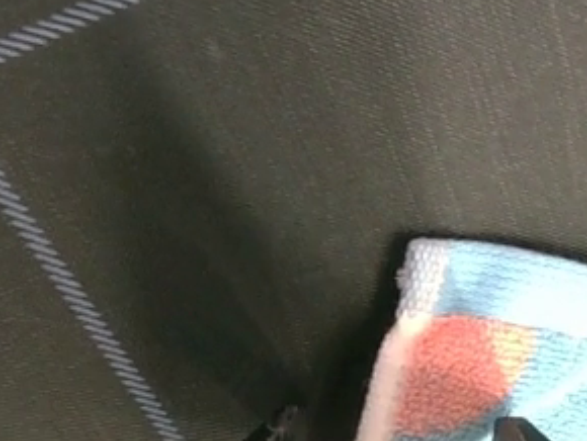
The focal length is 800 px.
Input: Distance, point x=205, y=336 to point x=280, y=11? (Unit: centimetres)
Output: 5.5 centimetres
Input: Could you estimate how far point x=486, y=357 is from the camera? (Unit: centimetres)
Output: 14.3 centimetres
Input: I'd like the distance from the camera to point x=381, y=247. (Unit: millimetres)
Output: 140 millimetres
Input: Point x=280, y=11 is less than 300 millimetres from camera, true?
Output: yes
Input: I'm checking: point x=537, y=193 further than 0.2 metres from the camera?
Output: no
